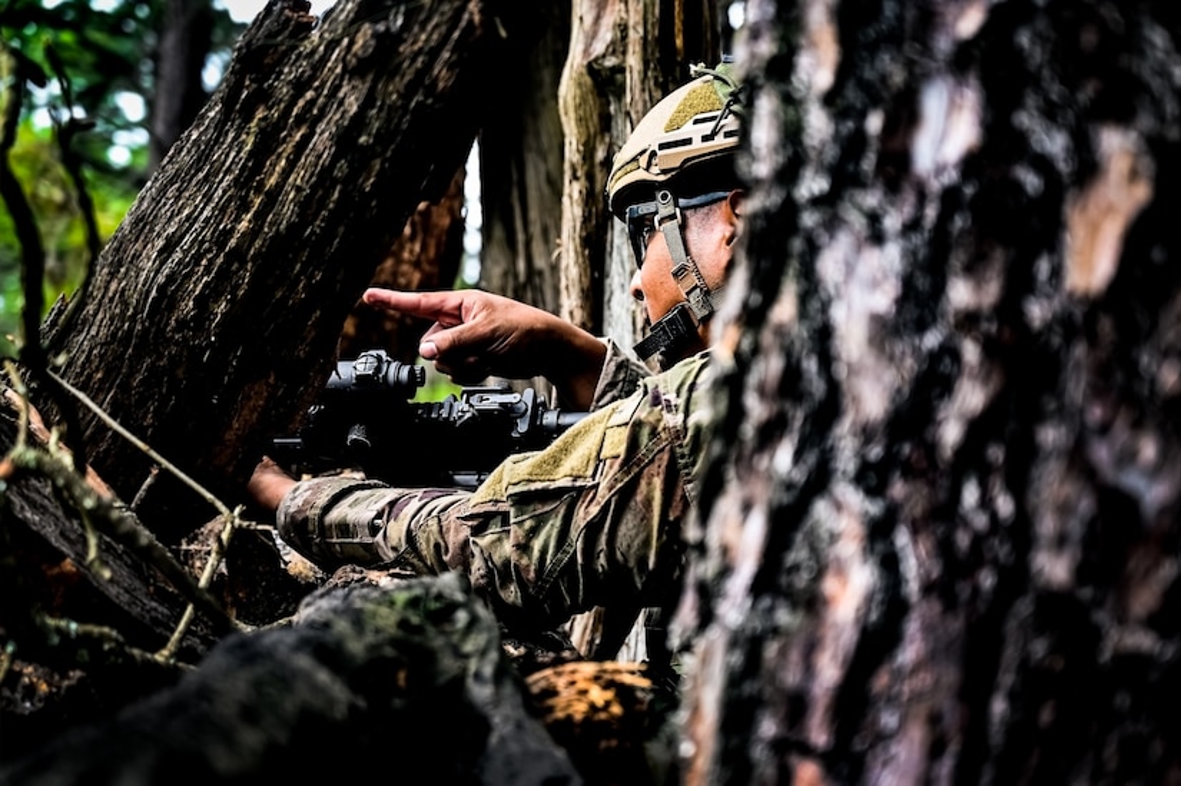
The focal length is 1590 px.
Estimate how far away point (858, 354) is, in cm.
83.9
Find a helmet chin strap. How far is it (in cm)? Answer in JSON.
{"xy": [689, 285], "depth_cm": 153.9}
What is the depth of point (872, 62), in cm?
84.0
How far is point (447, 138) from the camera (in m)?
1.473
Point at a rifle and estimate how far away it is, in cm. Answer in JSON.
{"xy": [415, 427], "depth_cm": 155.9}
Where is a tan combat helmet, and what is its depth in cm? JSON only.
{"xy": [673, 186], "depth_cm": 155.6}
